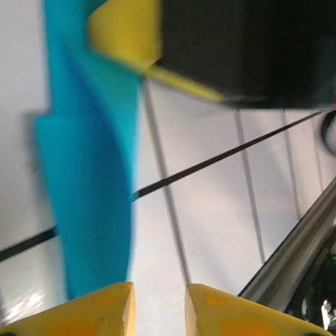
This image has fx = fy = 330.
Question: Where's the sheet at (93,194) relative to the claw, left or right?
Answer: left

Question: In gripper-forward terms, how far away is the sheet at (93,194) from the tips? (in mm) Number only.
Answer: 55

